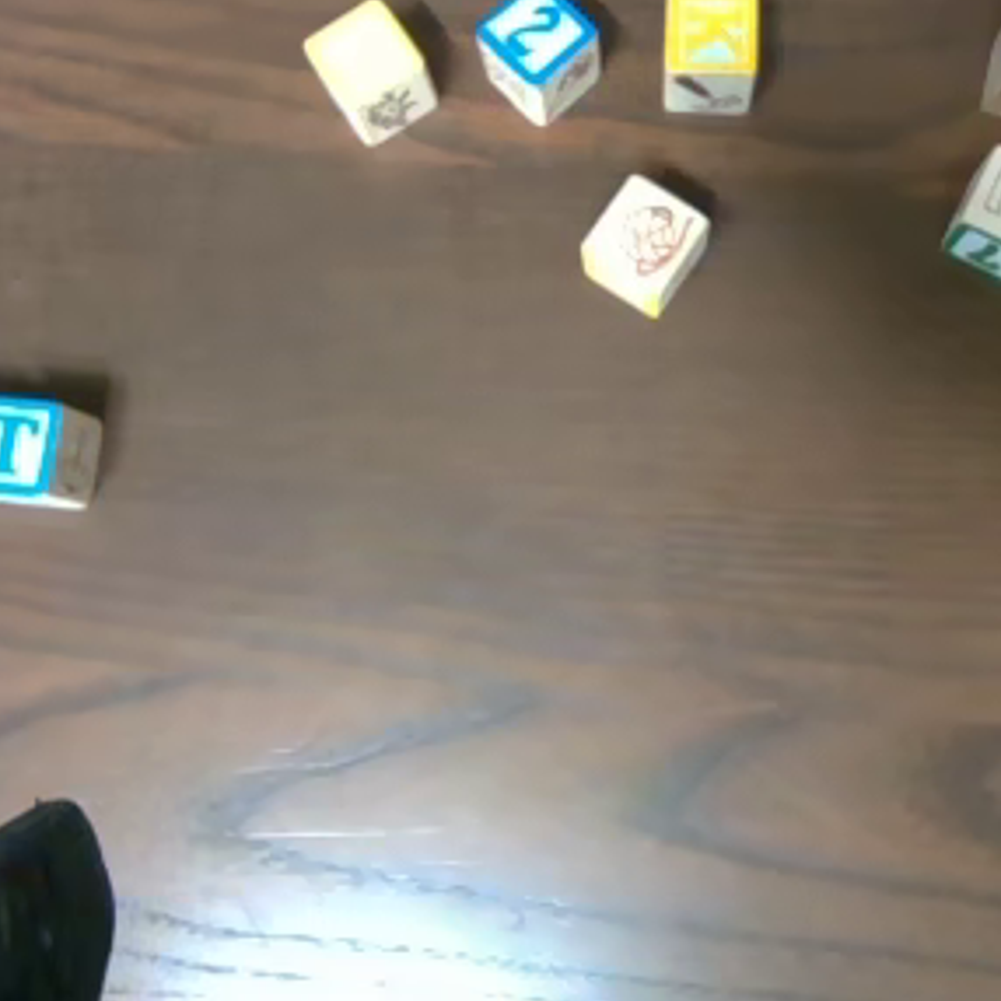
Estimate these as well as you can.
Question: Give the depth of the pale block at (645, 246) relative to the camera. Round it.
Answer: 36 centimeters

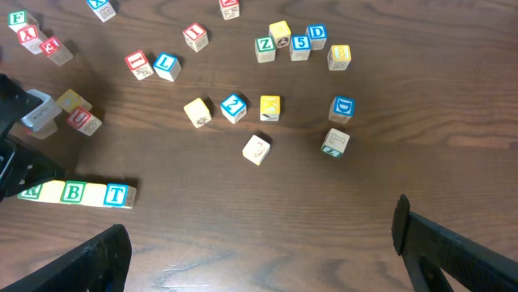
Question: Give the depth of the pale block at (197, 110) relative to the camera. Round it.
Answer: 40 centimeters

